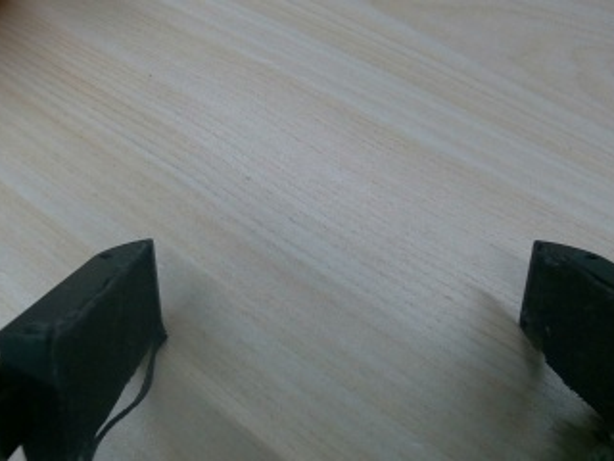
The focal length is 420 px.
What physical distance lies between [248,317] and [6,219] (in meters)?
0.074

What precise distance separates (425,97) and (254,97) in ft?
0.183

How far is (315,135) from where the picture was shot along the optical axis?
128mm

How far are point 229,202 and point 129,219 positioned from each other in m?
0.027

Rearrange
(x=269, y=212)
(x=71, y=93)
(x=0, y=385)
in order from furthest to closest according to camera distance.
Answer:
1. (x=71, y=93)
2. (x=269, y=212)
3. (x=0, y=385)

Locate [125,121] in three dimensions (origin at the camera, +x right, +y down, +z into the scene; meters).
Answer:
(-0.057, -0.034, 0.130)

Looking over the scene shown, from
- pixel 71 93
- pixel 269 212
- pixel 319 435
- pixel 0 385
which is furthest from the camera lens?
pixel 71 93

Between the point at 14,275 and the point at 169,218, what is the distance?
4.1 cm

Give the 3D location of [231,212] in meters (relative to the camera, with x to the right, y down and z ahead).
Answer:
(-0.021, -0.005, 0.115)

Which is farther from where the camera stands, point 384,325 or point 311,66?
point 311,66

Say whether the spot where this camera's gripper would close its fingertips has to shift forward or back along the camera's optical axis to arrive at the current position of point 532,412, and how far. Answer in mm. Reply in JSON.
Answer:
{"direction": "back", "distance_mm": 21}

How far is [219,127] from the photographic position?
0.129 meters

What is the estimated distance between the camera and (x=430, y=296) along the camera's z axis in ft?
0.341

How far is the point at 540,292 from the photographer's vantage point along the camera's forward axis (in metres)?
0.081

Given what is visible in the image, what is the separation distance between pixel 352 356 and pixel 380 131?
0.069m

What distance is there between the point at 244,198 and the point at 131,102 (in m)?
0.054

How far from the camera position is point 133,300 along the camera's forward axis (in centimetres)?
7.1

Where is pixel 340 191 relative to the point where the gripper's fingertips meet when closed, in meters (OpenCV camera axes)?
(0.001, -0.018, 0.006)

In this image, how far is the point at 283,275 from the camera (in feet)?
0.349

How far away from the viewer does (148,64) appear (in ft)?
0.467

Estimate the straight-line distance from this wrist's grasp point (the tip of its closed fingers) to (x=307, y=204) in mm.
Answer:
16

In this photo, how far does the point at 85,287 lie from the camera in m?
0.061

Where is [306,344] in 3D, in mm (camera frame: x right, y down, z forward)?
(0, 27, 98)

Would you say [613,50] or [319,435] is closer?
[319,435]

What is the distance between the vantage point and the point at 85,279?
64mm

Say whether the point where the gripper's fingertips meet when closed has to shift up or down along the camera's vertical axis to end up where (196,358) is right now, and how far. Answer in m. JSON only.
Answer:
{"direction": "down", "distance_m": 0.023}
